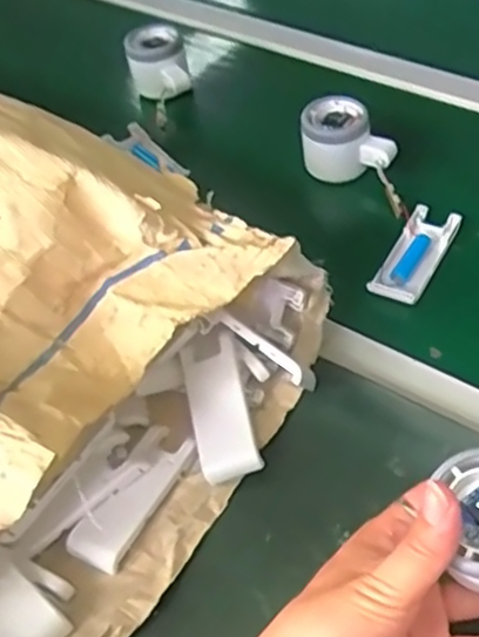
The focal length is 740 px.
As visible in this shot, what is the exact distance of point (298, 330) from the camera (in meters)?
0.522

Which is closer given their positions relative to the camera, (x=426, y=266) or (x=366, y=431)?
(x=366, y=431)

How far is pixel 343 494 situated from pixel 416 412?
3.17 inches

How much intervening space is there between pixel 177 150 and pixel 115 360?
1.377 feet

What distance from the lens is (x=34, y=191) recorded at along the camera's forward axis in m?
0.425

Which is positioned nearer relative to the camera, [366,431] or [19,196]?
[19,196]

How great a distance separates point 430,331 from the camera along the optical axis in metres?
0.562

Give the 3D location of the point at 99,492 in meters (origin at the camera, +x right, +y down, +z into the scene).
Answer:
(-0.088, 0.110, 0.466)

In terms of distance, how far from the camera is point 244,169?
2.542 ft

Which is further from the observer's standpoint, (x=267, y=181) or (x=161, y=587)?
(x=267, y=181)

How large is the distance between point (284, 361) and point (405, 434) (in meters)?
0.094

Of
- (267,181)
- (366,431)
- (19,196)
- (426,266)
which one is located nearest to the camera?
(19,196)

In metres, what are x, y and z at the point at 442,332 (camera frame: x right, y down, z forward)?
(0.157, 0.011, 0.561)

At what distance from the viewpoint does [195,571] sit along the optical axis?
1.445 ft

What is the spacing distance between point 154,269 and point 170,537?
16.4cm

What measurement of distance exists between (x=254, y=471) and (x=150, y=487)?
0.218 ft

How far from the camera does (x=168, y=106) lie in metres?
0.817

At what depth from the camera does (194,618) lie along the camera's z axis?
1.403ft

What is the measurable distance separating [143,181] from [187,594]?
0.821 feet

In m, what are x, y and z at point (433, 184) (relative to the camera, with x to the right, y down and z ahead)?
(0.170, -0.116, 0.647)

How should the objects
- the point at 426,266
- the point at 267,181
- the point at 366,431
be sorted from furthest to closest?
the point at 267,181, the point at 426,266, the point at 366,431

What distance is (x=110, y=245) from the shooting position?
44.6 cm

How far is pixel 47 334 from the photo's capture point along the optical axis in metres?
0.445
